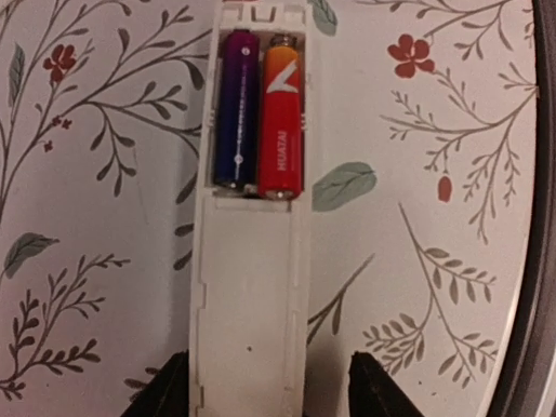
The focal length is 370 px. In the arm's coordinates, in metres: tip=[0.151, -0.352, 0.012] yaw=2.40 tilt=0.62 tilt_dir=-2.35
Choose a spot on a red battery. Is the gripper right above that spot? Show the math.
Red battery: pixel (280, 176)
Going straight down, the gripper lands at: (272, 369)
Error right in the image ~ 0.002 m
Error up in the image ~ 0.052 m
Image right, in the arm's axes = (cos(yaw), sin(yaw)) = (cos(2.40), sin(2.40)) = (-0.737, 0.675)
Image up, in the arm's axes = (-sin(yaw), cos(yaw)) = (-0.675, -0.737)
Move = error right * image right + error up * image up = 0.002 * (-0.737, 0.675) + 0.052 * (-0.675, -0.737) = (-0.037, -0.037) m
Goal = tip + move = (0.151, -0.352) + (-0.037, -0.037) = (0.114, -0.389) m
Length of the move = sqrt((-0.037)**2 + (-0.037)**2) = 0.052 m
Lined up (within 0.02 m)? 0.052 >= 0.02, so no
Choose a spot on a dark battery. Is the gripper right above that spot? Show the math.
Dark battery: pixel (239, 90)
Going straight down, the gripper lands at: (272, 369)
Error right in the image ~ -0.009 m
Error up in the image ~ 0.075 m
Image right, in the arm's axes = (cos(yaw), sin(yaw)) = (cos(2.40), sin(2.40)) = (-0.737, 0.675)
Image up, in the arm's axes = (-sin(yaw), cos(yaw)) = (-0.675, -0.737)
Move = error right * image right + error up * image up = -0.009 * (-0.737, 0.675) + 0.075 * (-0.675, -0.737) = (-0.044, -0.061) m
Goal = tip + move = (0.151, -0.352) + (-0.044, -0.061) = (0.107, -0.413) m
Length of the move = sqrt((-0.044)**2 + (-0.061)**2) = 0.075 m
Lined up (within 0.02 m)? 0.075 >= 0.02, so no
